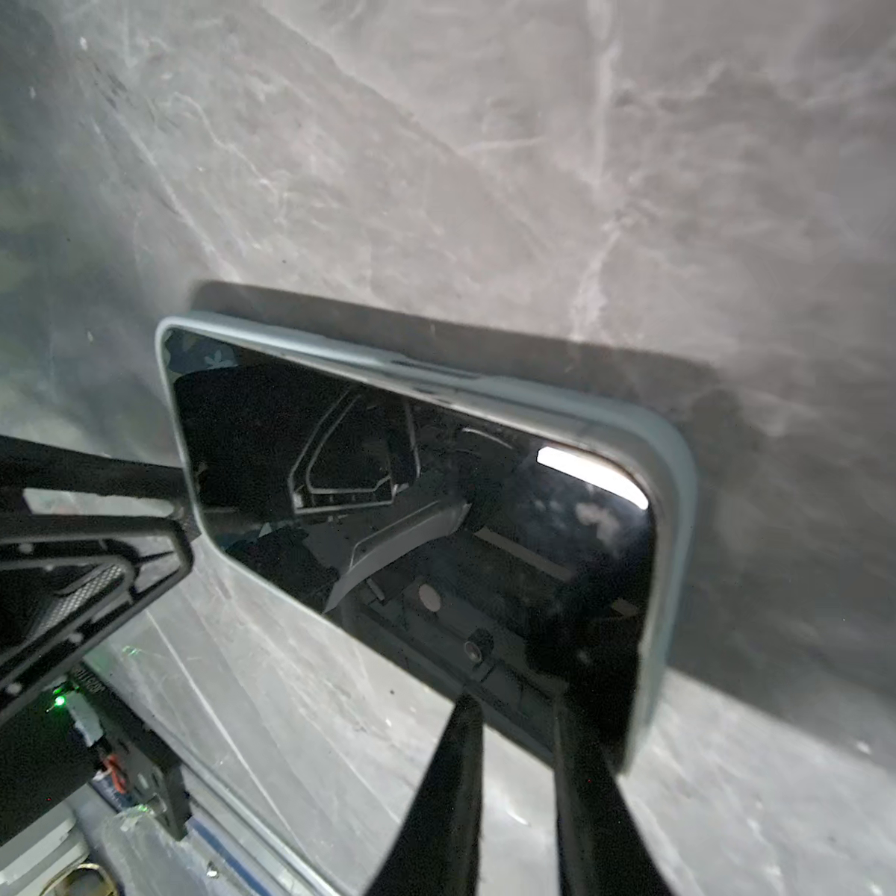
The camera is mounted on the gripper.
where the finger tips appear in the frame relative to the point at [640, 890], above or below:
Above
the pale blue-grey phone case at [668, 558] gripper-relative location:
Right: 3 centimetres / up: 3 centimetres / forward: 1 centimetre
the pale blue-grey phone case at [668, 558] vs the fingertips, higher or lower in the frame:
Higher
